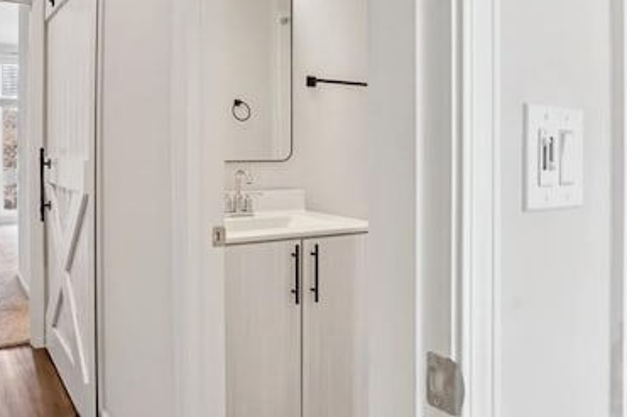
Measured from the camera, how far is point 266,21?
252cm

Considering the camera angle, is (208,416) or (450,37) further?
(208,416)

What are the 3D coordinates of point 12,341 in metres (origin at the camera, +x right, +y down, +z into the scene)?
(-1.82, 0.81, 3.29)

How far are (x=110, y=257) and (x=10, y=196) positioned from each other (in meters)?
7.20

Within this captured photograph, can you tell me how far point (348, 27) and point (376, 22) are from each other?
221 centimetres

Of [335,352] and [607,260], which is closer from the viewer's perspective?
[607,260]

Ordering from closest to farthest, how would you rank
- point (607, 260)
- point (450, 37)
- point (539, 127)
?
point (450, 37), point (539, 127), point (607, 260)

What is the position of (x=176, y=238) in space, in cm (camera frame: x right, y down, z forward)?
(-39, 9, 160)

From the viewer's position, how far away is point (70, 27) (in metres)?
2.54

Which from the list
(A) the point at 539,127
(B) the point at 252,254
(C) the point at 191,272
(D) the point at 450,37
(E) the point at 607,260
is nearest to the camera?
(D) the point at 450,37

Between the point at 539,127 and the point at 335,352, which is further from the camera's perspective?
the point at 335,352

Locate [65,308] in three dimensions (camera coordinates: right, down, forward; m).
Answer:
(-1.24, 0.50, 2.73)

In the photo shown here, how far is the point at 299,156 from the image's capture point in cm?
267

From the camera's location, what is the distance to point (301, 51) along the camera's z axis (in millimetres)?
2630

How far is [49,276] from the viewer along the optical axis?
3.13 m

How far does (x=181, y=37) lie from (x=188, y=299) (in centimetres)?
74

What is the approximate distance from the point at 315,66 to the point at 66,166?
129 centimetres

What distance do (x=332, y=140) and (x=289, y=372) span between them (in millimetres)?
1140

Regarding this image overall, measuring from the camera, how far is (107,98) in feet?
6.95

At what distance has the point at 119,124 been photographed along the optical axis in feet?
6.60

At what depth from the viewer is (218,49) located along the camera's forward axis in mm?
1579

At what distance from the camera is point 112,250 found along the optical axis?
2135 millimetres

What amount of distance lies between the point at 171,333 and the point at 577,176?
1.24 metres
